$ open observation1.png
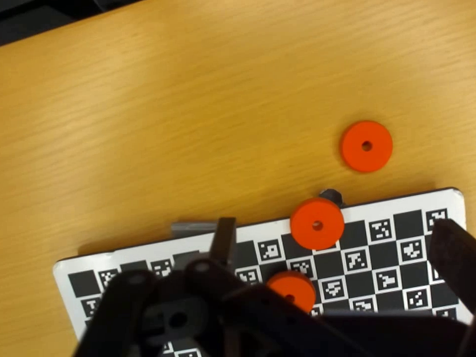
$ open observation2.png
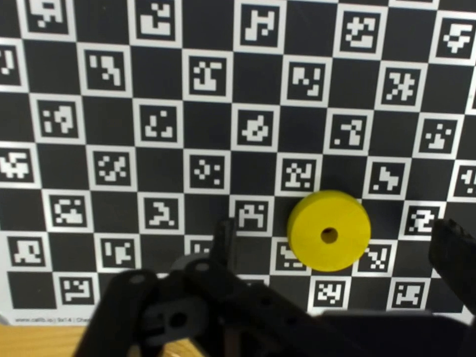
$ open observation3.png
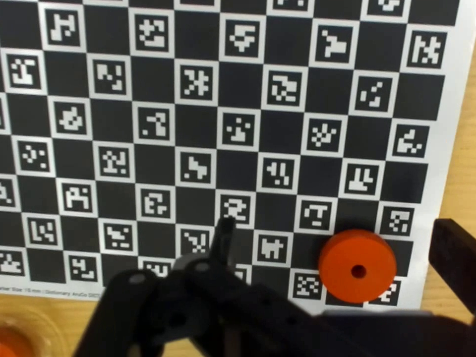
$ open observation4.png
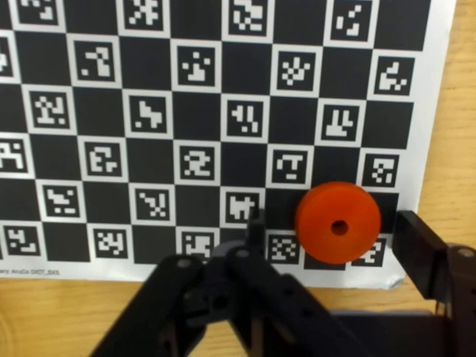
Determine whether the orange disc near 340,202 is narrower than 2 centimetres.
no
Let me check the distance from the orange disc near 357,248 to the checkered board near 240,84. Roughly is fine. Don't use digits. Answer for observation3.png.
nine centimetres
